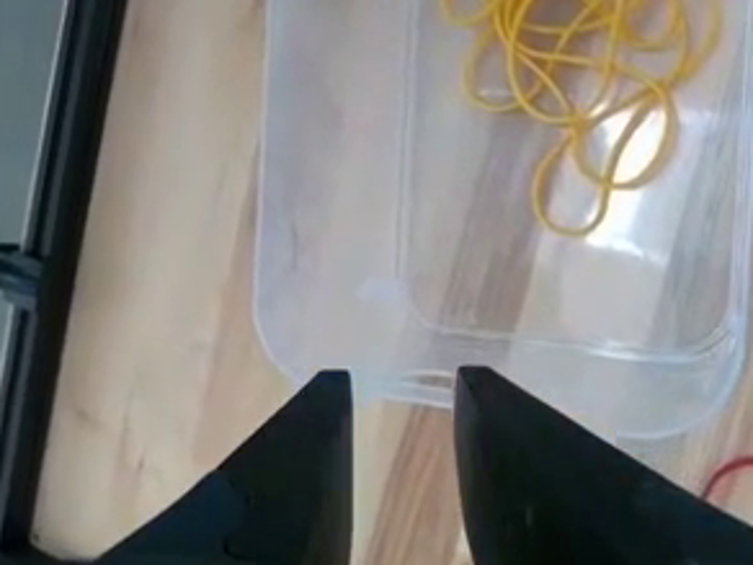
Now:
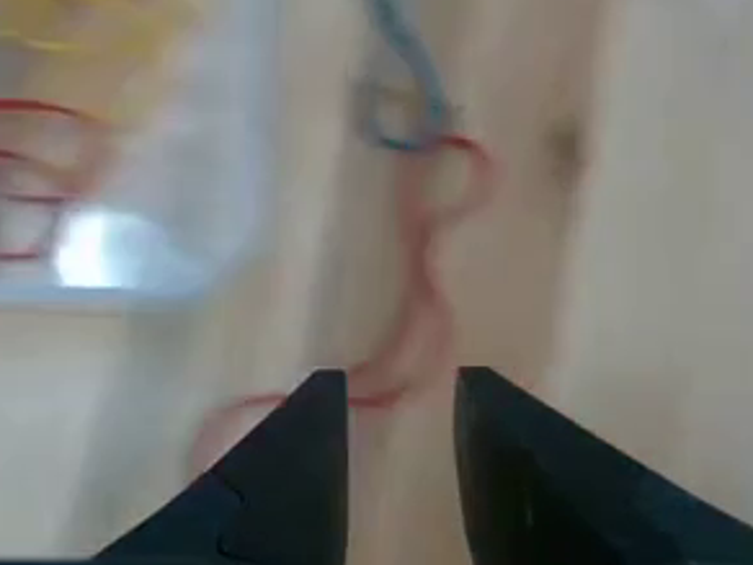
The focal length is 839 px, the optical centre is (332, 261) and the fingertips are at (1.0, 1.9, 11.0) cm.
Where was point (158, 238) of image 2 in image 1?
[657, 298]
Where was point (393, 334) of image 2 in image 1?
out of view
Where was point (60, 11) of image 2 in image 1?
[565, 79]
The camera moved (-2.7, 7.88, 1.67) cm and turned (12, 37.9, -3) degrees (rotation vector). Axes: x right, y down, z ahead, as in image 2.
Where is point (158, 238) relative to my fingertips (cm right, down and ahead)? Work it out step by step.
Match in image 1: (657, 298)
Lens distortion: small
Corrected for the turn = (657, 298) rotated by (-12, -37.9, 3) degrees = (72, 484)
Shift in y = 484 − 238 = 246 px
Pixels from centre = 484 − 261 = 223 px
Depth = (focal length × move down − pixels from centre × move ahead) / shift = (839 × 7.88 − 223 × 1.67) / 246 = (6611.32 − 372.41) / 246 = 6238.91 / 246 = 25.4 cm
Right of the camera = (x − centre x) × depth / focal length = (158 − 332) × 25.4 / 839 = -5.3 cm
Down from the camera = (y − centre y) × depth / focal length = (238 − 261) × 25.4 / 839 = -0.7 cm
From the fingertips = (right, down, depth) − fingertips = (-5.3, -0.7, 25.4) − (1.0, 1.9, 11.0) = (-6.3, -2.6, 14.4) cm
Between the fingers? no
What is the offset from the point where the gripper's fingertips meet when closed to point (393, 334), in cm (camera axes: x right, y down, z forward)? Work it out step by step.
Match in image 1: out of view, so can't triangulate
Depth by eye ≈ 25.8 cm
Right of the camera = (x − centre x) × depth / focal length = (393 − 332) × 25.8 / 839 = 1.9 cm
Down from the camera = (y − centre y) × depth / focal length = (334 − 261) × 25.8 / 839 = 2.2 cm
From the fingertips = (right, down, depth) − fingertips = (1.9, 2.2, 25.8) − (1.0, 1.9, 11.0) = (0.9, 0.3, 14.8) cm
Between the fingers? no
